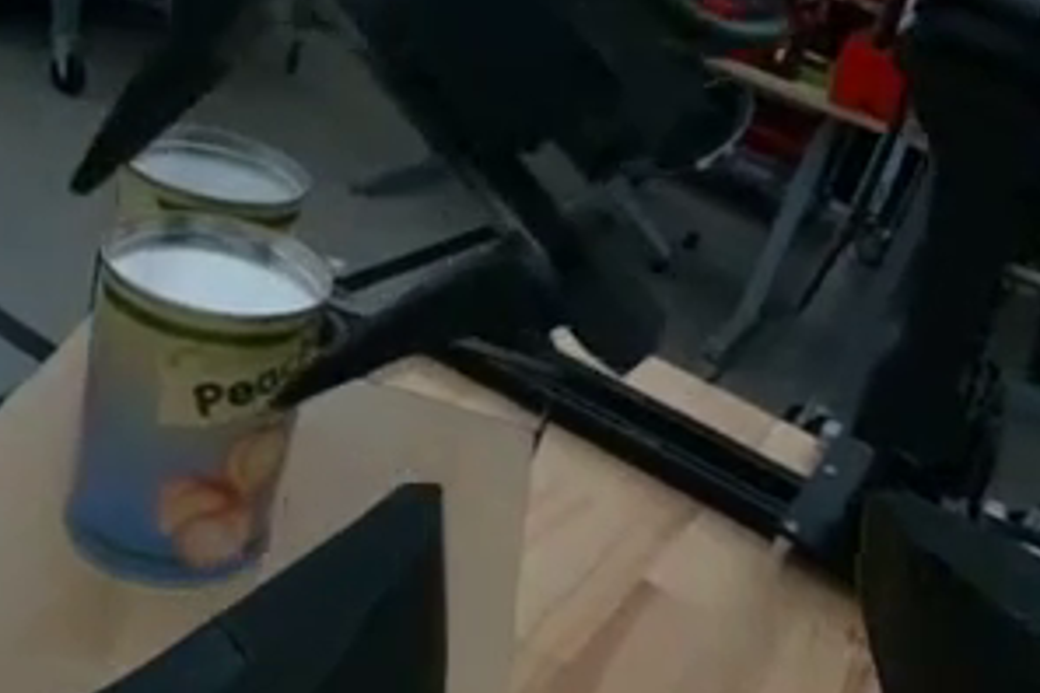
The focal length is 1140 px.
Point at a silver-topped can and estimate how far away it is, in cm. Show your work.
Location: (208, 285)
Opposite edges: (140, 575), (228, 222)
Span in the image = √((228 − 140)² + (575 − 222)²) = 364 px
Physical span ≈ 11.2 cm
Distance = focal length × physical span ÷ span in the image = 1140 × 11.2 ÷ 364 = 35.1 cm
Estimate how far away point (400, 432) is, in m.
0.48
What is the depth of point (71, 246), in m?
2.78
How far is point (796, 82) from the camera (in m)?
3.15
